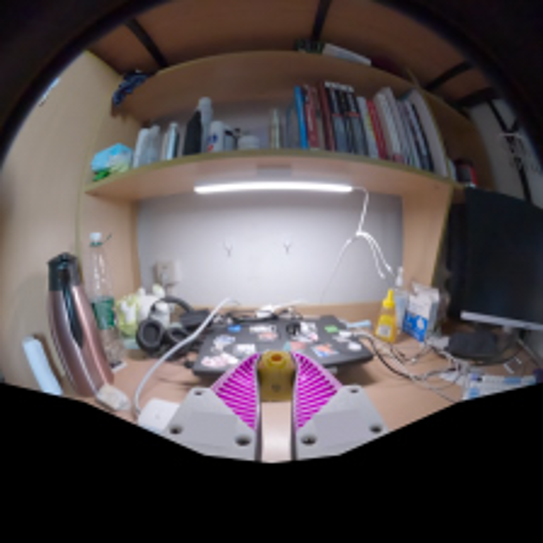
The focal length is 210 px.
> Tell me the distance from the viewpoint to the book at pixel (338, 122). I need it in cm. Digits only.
40.5
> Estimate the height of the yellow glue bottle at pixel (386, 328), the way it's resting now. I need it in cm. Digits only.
12.9
